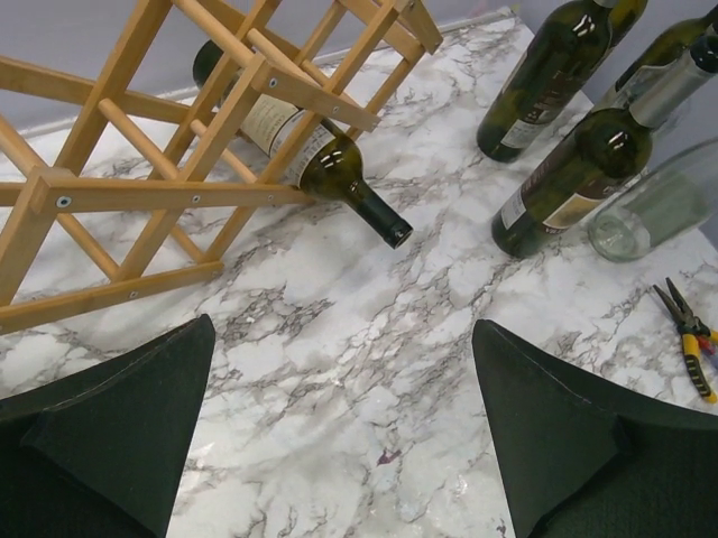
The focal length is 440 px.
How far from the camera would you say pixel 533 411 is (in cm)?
9.9

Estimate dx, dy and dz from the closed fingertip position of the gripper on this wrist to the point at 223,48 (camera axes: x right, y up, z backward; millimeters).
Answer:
(-90, 176, -155)

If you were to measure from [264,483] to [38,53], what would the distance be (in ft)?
1.599

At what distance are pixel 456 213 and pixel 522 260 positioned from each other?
104 millimetres

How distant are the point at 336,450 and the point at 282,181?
10.85 inches

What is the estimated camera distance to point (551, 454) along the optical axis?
0.091 meters

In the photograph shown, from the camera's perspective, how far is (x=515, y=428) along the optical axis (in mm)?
111

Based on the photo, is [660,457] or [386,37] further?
[386,37]

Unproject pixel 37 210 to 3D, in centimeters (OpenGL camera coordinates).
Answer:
(-17.6, 3.5, -23.5)

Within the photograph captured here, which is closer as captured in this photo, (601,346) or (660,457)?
(660,457)

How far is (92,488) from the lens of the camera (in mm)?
83

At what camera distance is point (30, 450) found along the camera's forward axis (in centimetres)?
6.7

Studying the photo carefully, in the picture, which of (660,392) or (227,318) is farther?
(660,392)

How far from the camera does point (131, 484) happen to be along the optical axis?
96mm

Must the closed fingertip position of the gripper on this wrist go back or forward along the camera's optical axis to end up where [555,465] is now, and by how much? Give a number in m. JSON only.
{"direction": "back", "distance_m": 0.060}

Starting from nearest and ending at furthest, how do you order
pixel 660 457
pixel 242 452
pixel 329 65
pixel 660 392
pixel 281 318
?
1. pixel 660 457
2. pixel 242 452
3. pixel 281 318
4. pixel 660 392
5. pixel 329 65

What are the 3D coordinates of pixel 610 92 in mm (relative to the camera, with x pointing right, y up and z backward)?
(323, 237, -566)

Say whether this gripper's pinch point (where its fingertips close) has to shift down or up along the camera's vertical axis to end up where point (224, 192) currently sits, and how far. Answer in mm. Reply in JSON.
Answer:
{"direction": "up", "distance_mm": 86}

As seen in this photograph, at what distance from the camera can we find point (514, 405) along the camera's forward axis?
0.112 meters

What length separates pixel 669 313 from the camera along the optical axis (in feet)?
1.902

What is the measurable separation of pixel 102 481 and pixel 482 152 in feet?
2.034

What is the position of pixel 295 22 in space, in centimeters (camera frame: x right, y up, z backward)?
(-9.0, 33.6, -58.2)

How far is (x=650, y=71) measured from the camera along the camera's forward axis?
43.4 centimetres

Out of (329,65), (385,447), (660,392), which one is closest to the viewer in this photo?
(385,447)

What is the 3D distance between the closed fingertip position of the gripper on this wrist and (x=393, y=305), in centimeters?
35.8

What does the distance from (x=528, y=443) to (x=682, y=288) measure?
64.3 centimetres

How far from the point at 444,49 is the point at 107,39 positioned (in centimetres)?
47.8
